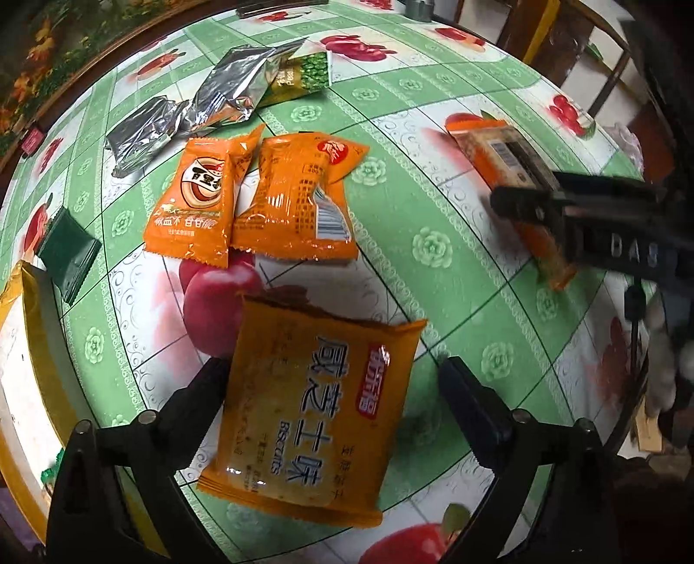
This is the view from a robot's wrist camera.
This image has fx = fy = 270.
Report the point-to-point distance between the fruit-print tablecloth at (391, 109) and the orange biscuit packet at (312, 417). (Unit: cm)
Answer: 19.9
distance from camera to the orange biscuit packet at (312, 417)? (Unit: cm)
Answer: 9.0
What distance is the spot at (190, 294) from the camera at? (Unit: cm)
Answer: 12.4
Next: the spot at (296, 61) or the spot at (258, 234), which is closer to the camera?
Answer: spot at (258, 234)
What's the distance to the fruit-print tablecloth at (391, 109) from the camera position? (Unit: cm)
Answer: 16.3
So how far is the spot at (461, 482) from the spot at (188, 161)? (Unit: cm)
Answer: 23.5
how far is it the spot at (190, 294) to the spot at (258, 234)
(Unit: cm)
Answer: 4.9
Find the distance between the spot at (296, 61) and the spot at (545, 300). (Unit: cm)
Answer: 23.7
